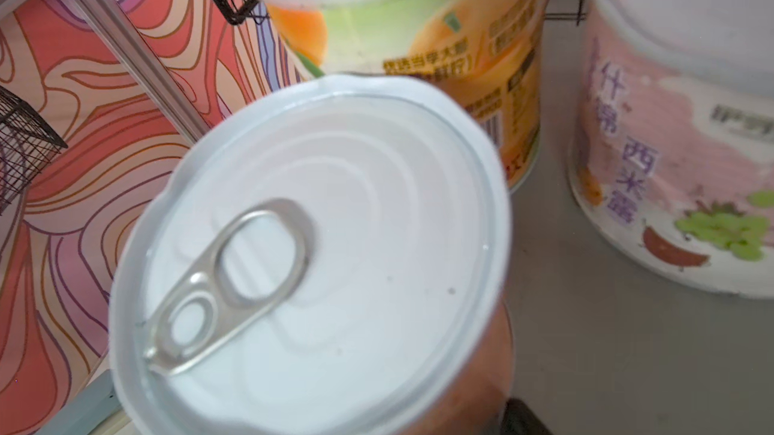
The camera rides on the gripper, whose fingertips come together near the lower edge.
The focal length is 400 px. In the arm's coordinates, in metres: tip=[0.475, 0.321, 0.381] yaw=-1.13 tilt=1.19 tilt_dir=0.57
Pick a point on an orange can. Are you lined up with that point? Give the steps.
Orange can: at (307, 271)
Going straight down, the gripper lands at: (356, 423)
Offset right in the image ≈ 0.005 m, ignoring height (the point only appears left of the landing spot because of the viewpoint)
Offset up in the image ≈ 0.012 m
Image right, in the arm's axes = (cos(yaw), sin(yaw)) = (cos(-1.13), sin(-1.13)) = (0.427, -0.904)
Image up, in the arm's axes = (-sin(yaw), cos(yaw)) = (0.904, 0.427)
Move = offset right × image right + offset up × image up = 0.005 × (0.427, -0.904) + 0.012 × (0.904, 0.427) = (0.013, 0.001) m
Target = tip + move = (0.475, 0.321) + (0.013, 0.001) = (0.488, 0.322) m
Length of the move = √(0.013² + 0.001²) = 0.013 m
Lined up (within 0.02 m)? 0.013 < 0.02, so yes
